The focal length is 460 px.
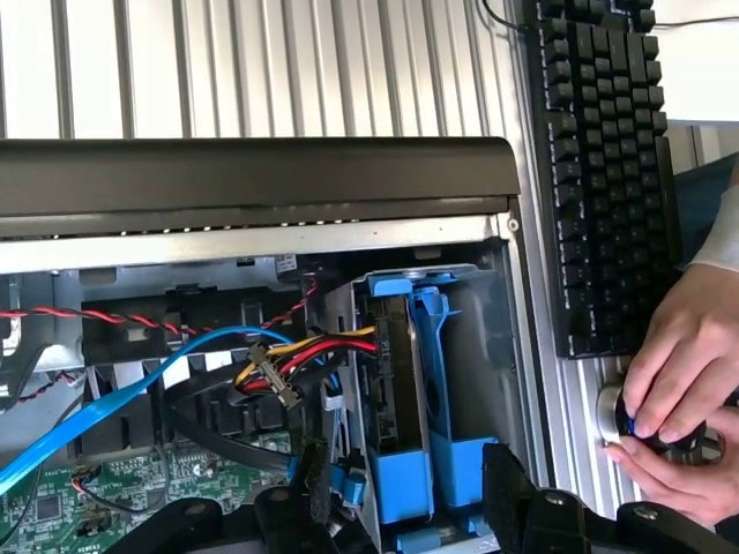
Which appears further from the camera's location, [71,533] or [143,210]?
[71,533]

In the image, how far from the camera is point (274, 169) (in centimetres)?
16.9

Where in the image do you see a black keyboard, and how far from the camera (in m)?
[601, 173], 0.373 m

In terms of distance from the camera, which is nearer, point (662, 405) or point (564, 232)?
point (662, 405)

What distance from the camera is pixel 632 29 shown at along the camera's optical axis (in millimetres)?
418

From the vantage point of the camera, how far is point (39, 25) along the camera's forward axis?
312 millimetres

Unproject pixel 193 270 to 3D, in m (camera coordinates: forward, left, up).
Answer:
(0.201, 0.078, 0.005)

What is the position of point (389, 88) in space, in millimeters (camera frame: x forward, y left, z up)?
(377, -17, 162)

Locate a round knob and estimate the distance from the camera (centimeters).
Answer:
[612, 417], 37.5 centimeters

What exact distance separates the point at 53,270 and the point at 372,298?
0.12 metres

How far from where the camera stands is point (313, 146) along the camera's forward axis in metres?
0.18

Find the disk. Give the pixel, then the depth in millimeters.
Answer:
(398, 369), 191 millimeters

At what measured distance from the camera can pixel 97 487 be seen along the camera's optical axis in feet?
0.90

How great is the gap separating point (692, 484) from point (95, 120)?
51.8 cm

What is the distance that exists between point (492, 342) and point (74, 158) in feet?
0.62

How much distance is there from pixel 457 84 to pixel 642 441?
333 mm

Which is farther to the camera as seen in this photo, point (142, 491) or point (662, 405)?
point (662, 405)

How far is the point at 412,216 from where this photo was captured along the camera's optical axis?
0.18 metres

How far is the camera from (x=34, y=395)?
216 mm

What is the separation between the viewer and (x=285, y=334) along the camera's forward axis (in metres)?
0.23
